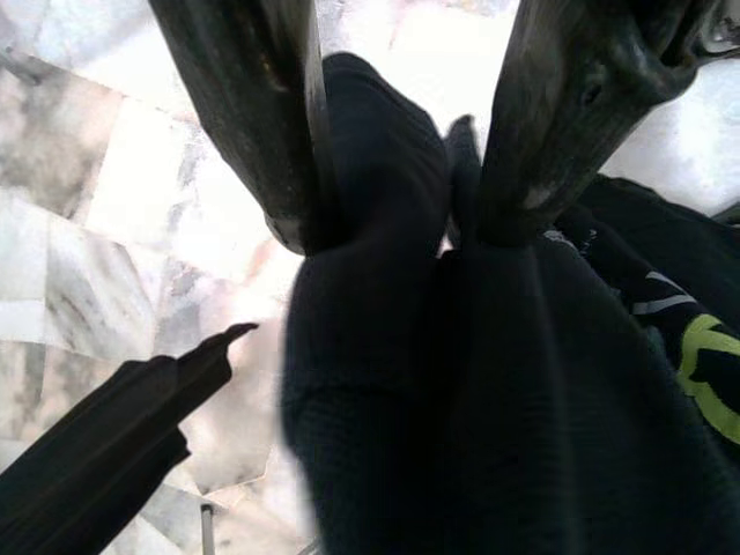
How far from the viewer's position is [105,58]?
89.5 cm

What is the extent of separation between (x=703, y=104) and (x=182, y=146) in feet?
2.891

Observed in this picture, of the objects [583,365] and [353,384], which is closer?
[353,384]

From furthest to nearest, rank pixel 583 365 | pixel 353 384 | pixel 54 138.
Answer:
pixel 54 138
pixel 583 365
pixel 353 384

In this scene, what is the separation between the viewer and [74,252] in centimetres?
104.4

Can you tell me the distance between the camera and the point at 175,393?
25.50 inches

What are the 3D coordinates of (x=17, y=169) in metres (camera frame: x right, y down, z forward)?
(-0.790, -0.266, 1.021)

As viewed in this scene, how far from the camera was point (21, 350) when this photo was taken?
118.2 centimetres

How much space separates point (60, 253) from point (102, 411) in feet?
2.190

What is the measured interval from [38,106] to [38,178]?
0.502ft

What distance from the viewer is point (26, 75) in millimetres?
952

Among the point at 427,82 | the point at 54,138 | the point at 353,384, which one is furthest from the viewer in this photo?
the point at 54,138

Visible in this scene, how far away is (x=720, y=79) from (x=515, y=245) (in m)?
0.754

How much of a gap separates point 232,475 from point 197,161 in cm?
73.2

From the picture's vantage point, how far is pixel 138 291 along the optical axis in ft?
3.372

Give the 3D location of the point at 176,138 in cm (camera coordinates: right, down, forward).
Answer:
(-38.3, -29.5, 90.1)

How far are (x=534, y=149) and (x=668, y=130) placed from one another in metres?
0.755

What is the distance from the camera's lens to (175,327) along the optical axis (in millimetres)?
1027

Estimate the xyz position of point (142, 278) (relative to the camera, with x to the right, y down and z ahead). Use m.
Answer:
(-0.504, -0.021, 1.013)

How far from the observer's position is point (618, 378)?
0.295ft

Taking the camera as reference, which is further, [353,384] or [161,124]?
[161,124]

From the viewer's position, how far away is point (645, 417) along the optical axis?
0.086 meters

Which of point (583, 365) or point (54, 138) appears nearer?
point (583, 365)
